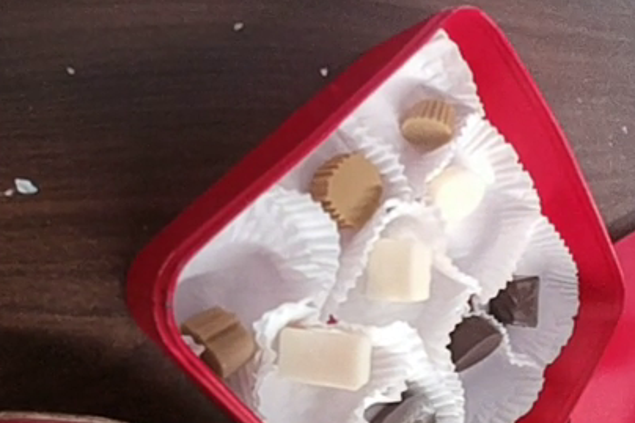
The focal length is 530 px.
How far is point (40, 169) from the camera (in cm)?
18.6
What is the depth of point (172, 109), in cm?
20.5
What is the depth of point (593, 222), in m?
0.224
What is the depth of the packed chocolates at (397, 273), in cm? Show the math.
Physical span: about 2.7 cm
Opposite edges: (397, 238), (397, 302)
Span in pixels = 302 - 238 = 64 px
Distance = focal length * physical span / span in pixels = 530 * 2.7 / 64 = 22.4 cm
